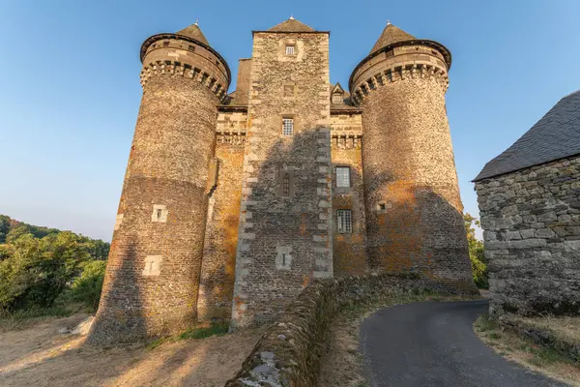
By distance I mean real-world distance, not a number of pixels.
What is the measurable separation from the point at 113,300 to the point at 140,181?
5393mm

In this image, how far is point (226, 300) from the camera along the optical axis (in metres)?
12.9

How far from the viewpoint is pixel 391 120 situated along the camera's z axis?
15.4m

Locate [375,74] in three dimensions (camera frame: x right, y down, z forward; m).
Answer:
(5.55, -7.74, 16.22)

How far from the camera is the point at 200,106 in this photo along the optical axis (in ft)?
47.1

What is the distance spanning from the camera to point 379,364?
482 cm

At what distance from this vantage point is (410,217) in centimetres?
1376

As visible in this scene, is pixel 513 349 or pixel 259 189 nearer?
pixel 513 349

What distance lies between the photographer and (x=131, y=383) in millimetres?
6820

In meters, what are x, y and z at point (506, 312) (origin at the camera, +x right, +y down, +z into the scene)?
(5.87, 3.22, 6.80)

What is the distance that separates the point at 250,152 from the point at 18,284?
56.6ft

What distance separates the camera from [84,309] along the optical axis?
1770 cm

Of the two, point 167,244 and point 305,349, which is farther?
point 167,244

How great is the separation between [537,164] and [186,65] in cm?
1584

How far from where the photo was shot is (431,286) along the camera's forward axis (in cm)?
1259

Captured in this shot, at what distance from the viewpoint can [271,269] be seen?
1025cm

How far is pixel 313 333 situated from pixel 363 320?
3.63 m

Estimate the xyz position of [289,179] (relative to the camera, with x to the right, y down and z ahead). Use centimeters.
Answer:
(-2, -64, 1140)

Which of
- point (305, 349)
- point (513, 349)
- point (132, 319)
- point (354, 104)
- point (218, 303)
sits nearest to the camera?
point (305, 349)

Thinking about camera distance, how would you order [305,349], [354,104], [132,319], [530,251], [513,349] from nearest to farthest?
[305,349], [513,349], [530,251], [132,319], [354,104]

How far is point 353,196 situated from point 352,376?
39.3 ft

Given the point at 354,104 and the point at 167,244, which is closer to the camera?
the point at 167,244

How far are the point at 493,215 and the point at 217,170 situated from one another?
1278 centimetres
